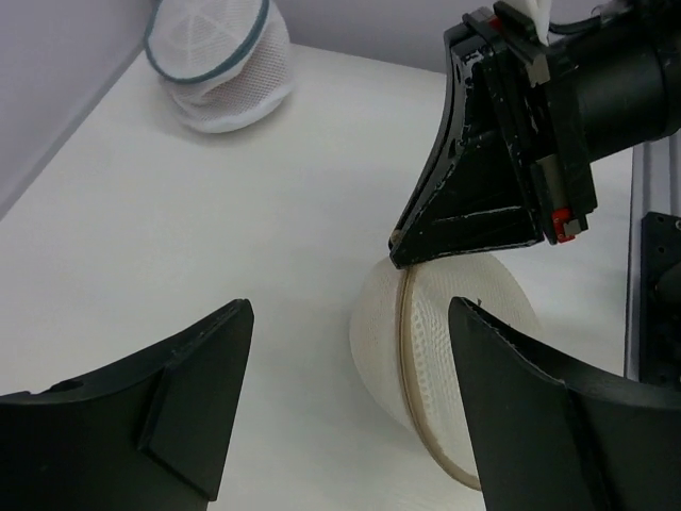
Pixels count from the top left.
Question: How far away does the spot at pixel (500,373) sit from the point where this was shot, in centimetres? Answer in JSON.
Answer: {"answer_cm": 9.7}

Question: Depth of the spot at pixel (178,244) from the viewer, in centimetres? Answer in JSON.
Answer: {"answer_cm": 46.9}

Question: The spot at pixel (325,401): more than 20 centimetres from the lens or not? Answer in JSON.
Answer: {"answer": true}

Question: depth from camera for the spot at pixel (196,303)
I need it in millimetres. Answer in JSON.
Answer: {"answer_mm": 434}

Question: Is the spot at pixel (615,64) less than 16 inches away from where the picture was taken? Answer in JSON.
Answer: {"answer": true}

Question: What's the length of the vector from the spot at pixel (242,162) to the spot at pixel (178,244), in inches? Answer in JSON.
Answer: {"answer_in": 5.2}

